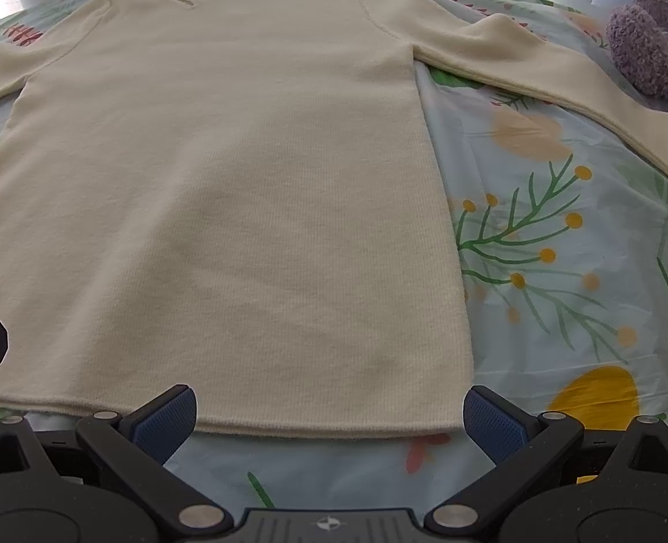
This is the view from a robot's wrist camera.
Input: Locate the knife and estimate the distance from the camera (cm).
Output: I don't see the knife anywhere in the frame.
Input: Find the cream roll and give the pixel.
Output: I'd need a view that shows the cream roll, and this one doesn't.
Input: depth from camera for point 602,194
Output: Maybe 26 cm.
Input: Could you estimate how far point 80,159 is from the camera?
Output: Approximately 28 cm.
